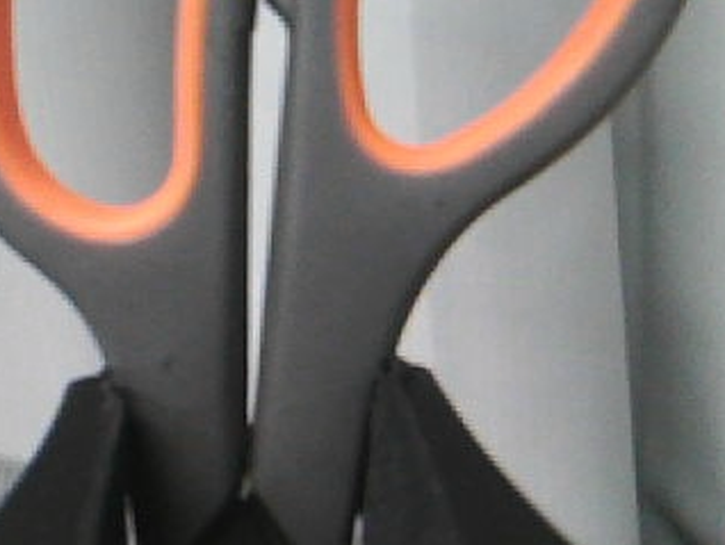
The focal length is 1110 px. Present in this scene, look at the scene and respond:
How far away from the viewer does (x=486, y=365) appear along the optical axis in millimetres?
342

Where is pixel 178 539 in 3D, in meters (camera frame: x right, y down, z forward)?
(-0.017, 0.025, 0.107)

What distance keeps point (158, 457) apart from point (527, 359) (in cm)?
24.6

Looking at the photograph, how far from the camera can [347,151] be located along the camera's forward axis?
0.10 meters

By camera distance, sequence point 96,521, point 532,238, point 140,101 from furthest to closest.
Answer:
point 140,101 > point 532,238 > point 96,521

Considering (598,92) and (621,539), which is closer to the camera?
(598,92)

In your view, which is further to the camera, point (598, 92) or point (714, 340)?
point (714, 340)

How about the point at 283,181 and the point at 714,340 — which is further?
the point at 714,340

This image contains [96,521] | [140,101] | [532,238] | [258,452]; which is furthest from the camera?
[140,101]

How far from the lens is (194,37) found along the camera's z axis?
0.313 feet

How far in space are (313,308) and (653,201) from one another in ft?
0.85

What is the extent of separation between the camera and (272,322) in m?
0.10

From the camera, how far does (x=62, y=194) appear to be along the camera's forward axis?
0.10 metres

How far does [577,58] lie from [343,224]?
2.5 centimetres

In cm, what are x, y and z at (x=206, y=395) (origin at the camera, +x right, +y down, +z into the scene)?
(-1.4, 1.1, 10.3)

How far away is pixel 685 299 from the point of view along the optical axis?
0.36m

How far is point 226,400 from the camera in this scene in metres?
0.10

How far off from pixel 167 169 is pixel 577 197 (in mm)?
136

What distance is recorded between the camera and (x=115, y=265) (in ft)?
0.33

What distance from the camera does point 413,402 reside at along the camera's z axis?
0.10 meters

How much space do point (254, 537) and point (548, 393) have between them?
248 mm

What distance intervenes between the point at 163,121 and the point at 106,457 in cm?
28.1

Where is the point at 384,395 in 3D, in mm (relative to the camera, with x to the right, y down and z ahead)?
(2, 11, 106)
